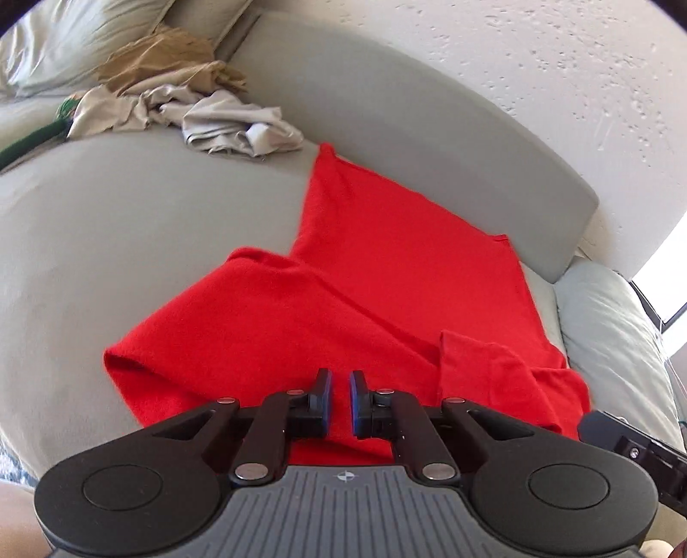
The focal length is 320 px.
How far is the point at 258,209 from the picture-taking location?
30.4cm

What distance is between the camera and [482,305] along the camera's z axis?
36.5 centimetres

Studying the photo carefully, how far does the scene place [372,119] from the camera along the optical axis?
1.734 ft

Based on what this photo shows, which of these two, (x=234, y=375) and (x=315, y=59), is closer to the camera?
(x=234, y=375)

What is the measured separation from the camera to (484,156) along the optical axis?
526 millimetres

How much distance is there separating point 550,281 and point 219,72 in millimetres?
745

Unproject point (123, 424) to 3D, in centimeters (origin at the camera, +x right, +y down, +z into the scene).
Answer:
(-10.5, 5.8, 11.5)

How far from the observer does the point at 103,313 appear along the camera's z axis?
0.15m

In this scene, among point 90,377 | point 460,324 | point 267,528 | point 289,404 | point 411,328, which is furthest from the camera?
point 460,324

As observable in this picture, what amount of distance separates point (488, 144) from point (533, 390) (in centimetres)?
51.8

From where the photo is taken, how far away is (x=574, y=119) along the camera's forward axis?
510mm

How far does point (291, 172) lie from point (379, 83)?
305 millimetres

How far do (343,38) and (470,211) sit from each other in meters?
0.44

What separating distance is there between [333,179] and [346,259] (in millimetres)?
159

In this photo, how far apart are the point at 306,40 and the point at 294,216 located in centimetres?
47.7

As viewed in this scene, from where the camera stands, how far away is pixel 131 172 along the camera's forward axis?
0.26 m

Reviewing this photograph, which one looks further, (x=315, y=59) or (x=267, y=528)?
(x=315, y=59)

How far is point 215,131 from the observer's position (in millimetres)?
361

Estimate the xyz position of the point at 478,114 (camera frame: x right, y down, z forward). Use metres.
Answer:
(0.253, -0.361, 0.502)

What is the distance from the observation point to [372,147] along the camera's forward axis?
0.55 meters

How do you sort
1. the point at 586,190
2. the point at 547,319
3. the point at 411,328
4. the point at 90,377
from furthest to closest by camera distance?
the point at 586,190 → the point at 547,319 → the point at 411,328 → the point at 90,377

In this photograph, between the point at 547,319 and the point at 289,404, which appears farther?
the point at 547,319

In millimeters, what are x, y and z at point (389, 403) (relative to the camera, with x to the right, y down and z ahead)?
(14, 34, 104)
